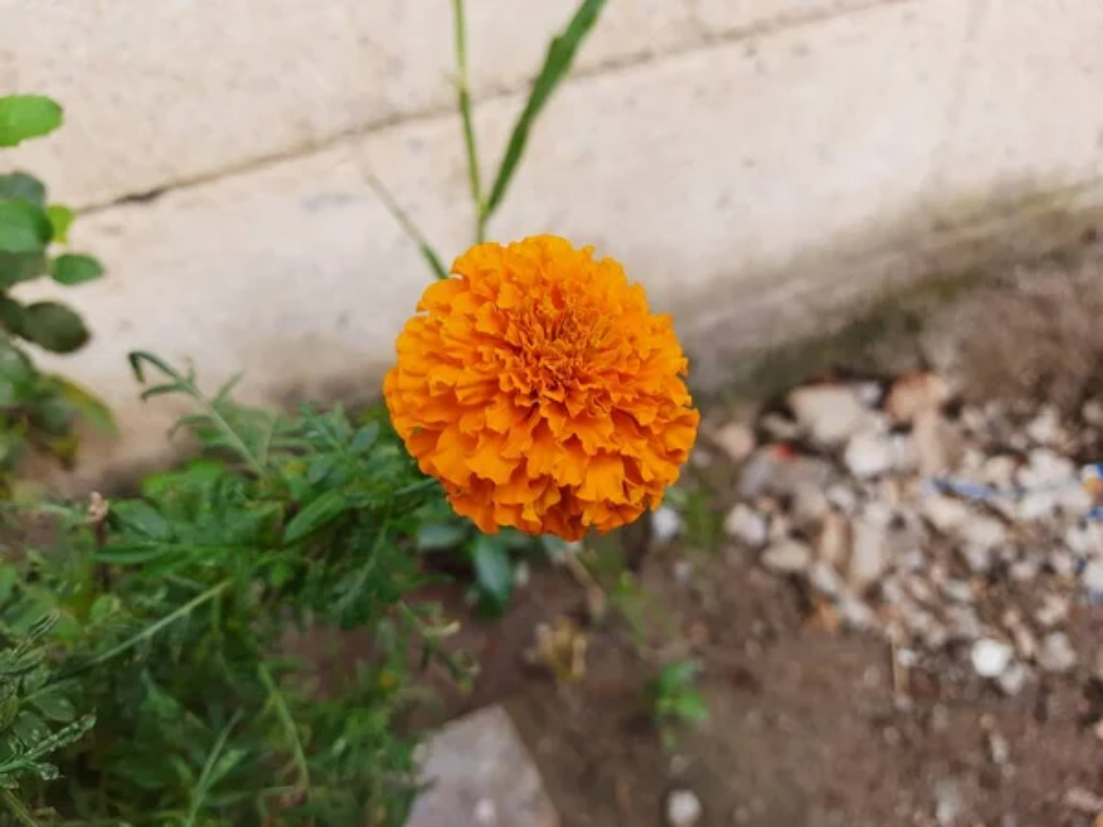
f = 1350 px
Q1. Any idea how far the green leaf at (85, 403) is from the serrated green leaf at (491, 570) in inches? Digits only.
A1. 6.0

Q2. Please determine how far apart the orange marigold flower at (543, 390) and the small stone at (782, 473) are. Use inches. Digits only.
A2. 10.2

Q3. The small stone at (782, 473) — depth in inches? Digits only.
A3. 21.7

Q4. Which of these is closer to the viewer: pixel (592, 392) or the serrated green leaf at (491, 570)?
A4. pixel (592, 392)

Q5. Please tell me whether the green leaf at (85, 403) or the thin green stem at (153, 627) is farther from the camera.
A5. green leaf

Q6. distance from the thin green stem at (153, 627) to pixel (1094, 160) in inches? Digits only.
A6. 16.2

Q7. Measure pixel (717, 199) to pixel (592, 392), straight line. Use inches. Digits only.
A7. 8.4

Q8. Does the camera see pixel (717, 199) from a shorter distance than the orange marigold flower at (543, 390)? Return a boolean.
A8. False

